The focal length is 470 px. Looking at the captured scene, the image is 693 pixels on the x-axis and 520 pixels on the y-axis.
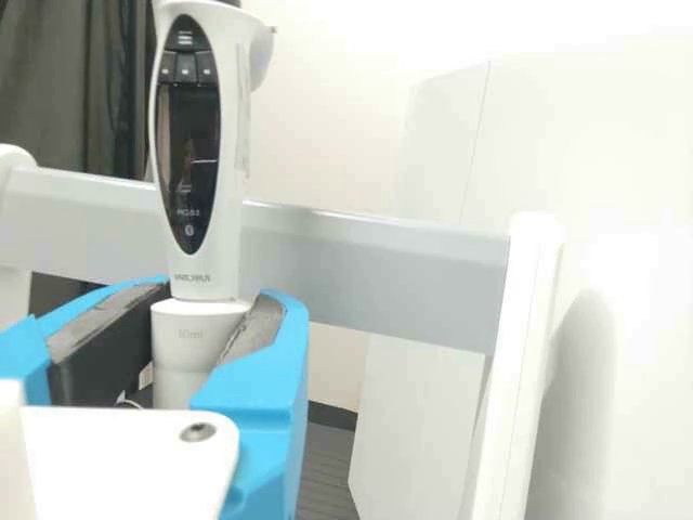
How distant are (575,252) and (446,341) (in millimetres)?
82

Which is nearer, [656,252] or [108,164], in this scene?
[656,252]

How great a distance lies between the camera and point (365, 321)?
0.698 feet

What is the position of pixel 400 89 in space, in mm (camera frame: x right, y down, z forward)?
(91, -315, 875)

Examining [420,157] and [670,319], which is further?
[420,157]

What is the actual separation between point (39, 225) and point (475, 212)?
257 mm

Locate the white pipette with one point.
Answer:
(230, 142)

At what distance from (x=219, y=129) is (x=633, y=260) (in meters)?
0.177

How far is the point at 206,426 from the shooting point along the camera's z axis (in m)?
0.069

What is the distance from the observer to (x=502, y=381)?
198 mm

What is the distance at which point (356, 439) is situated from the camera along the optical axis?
53.4cm

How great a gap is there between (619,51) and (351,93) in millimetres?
732

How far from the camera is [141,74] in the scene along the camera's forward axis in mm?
993

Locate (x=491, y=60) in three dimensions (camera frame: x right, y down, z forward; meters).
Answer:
(0.093, -0.133, 0.316)

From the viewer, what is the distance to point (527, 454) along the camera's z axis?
7.62 inches

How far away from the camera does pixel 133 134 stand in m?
1.024

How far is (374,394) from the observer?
1.610 ft

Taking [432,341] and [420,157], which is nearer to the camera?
[432,341]
